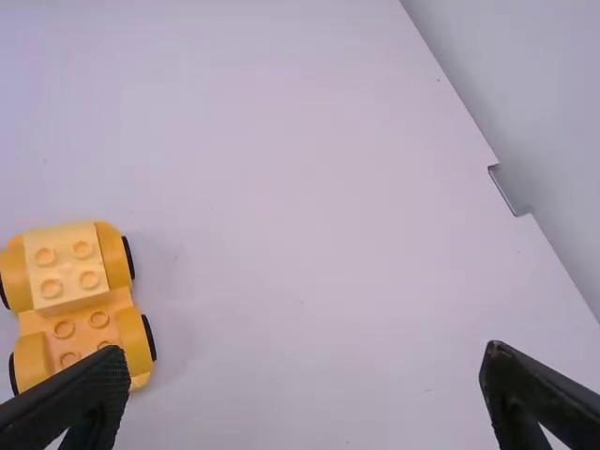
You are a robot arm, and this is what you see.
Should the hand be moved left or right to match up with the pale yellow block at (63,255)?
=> Left
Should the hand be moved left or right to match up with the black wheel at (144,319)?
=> Left
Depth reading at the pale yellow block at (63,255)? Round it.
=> 0.18 meters
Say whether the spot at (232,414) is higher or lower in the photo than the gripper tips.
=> Lower
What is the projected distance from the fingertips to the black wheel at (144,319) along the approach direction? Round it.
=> 0.09 meters
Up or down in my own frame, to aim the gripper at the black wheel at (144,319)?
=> Down
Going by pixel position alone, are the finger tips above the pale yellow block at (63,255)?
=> No
